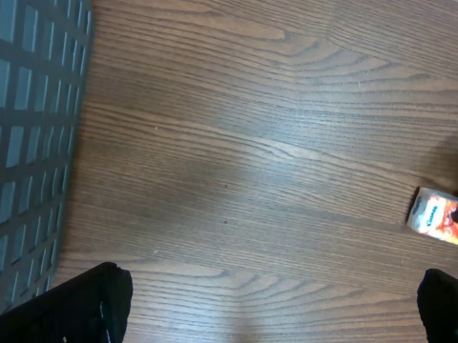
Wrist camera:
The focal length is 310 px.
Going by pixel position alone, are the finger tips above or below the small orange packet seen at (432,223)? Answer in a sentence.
The finger tips appear below the small orange packet seen at (432,223) in the photo.
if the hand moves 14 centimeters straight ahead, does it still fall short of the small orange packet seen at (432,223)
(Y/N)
Y
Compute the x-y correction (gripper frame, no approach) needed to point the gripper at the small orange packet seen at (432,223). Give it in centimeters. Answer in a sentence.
Aligning the claw with the small orange packet seen at (432,223) in gripper coordinates takes 19.8 centimeters to the right and 15.1 centimeters down.
